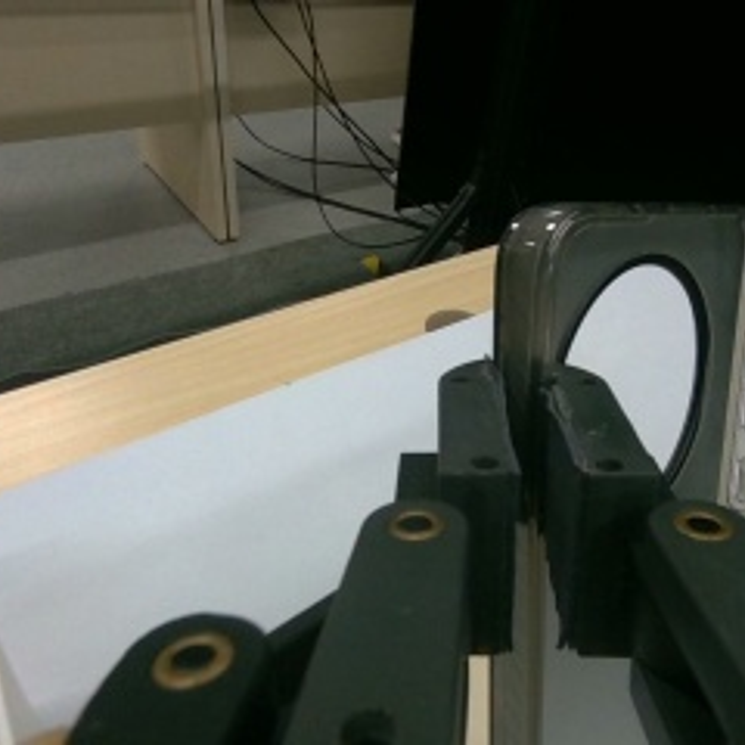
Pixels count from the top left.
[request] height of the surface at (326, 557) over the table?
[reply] Around 0.0 cm
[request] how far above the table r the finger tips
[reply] Around 21.1 cm
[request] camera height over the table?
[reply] Around 28.9 cm
